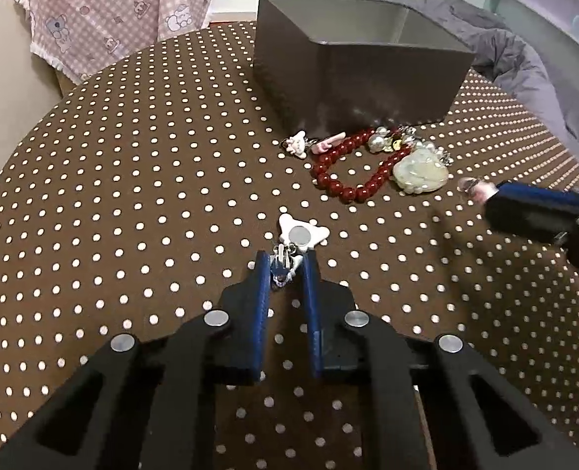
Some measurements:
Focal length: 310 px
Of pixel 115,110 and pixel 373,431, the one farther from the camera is pixel 115,110.
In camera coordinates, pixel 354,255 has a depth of 147 millimeters.
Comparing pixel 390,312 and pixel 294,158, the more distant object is pixel 294,158.
